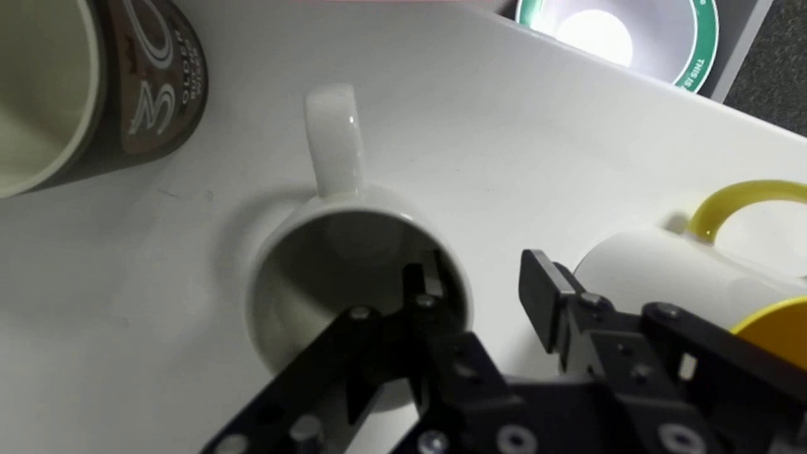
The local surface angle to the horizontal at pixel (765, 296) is 87 degrees.
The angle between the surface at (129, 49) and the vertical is 1 degree.
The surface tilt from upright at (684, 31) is 30 degrees.
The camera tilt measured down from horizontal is 75 degrees.
